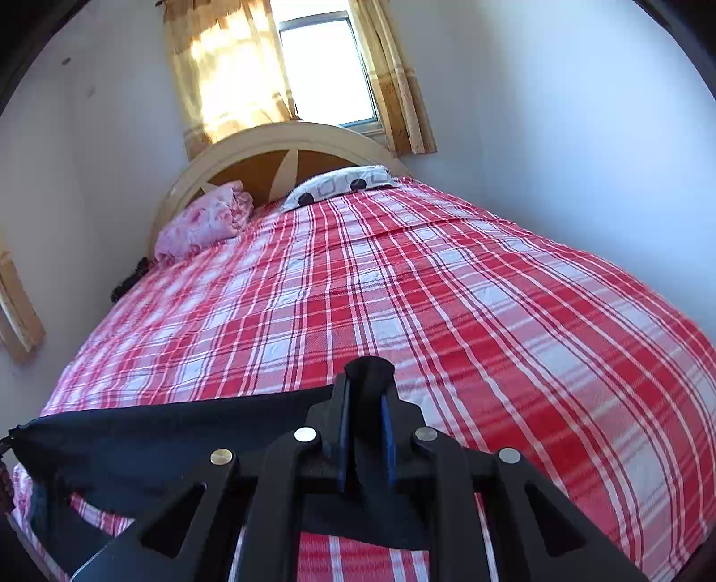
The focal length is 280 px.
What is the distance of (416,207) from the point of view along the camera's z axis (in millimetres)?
879

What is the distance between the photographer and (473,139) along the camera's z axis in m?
1.546

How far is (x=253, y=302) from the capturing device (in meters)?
0.550

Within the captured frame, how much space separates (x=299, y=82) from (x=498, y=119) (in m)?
1.282

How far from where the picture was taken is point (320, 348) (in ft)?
1.262

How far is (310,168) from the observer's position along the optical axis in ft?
4.878

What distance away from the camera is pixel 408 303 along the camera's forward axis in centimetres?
43.1

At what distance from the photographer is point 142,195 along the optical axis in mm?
1352

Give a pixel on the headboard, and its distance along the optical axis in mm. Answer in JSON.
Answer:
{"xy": [286, 139], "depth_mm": 1360}

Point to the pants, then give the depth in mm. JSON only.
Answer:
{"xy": [156, 430], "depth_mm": 149}

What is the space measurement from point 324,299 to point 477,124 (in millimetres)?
1843

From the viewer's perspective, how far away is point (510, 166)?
141.3 cm

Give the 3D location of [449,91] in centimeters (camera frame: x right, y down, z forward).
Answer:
(59.6, -144.7, 134.7)

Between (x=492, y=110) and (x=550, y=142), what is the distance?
20.61 inches

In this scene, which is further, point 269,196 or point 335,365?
point 269,196

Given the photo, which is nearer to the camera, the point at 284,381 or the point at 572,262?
the point at 284,381

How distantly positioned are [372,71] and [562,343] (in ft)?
5.720

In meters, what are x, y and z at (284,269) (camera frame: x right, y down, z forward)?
(-0.186, -0.094, 0.654)

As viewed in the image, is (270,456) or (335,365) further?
(335,365)
